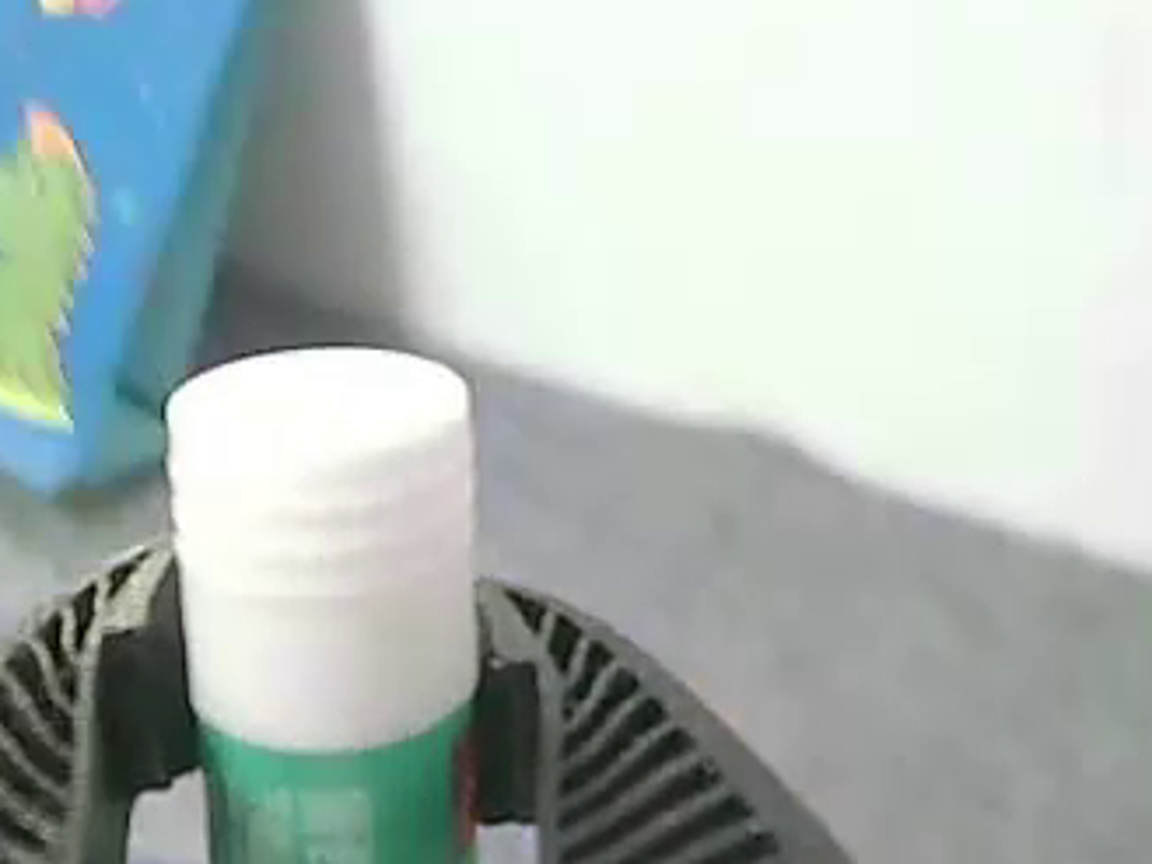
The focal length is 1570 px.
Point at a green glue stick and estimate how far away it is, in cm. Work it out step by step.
Pixel: (327, 760)
Edge pixels: (204, 754), (467, 745)
Size in the image = √((467 − 204)² + (754 − 745)²) = 263 px
True size ≈ 1.9 cm
Depth = focal length × true size / size in the image = 1570 × 1.9 / 263 = 11.3 cm
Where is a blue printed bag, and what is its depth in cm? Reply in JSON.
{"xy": [64, 134], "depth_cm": 60.7}
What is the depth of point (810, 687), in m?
0.469
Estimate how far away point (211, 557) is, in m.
0.111
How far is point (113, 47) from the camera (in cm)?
59.7
